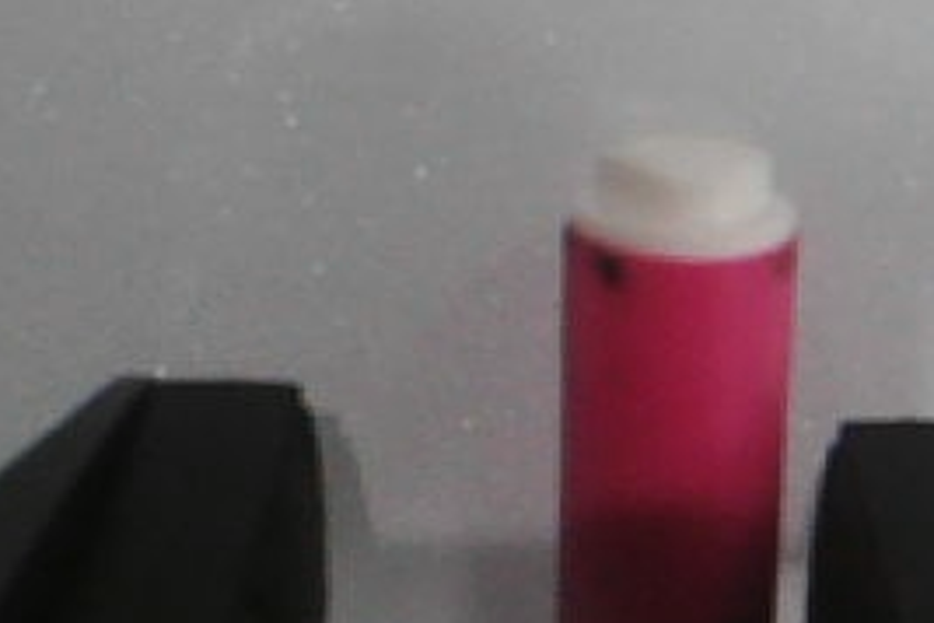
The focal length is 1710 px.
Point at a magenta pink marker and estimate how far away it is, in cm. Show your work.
Location: (676, 568)
Opposite edges: (558, 592), (778, 597)
Apparent span = sqrt((778 - 558)**2 + (597 - 592)**2) = 220 px
True span ~ 1.5 cm
Distance = focal length * true span / apparent span = 1710 * 1.5 / 220 = 11.7 cm
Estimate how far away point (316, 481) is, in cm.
11.5
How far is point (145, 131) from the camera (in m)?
0.119
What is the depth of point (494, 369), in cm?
12.3
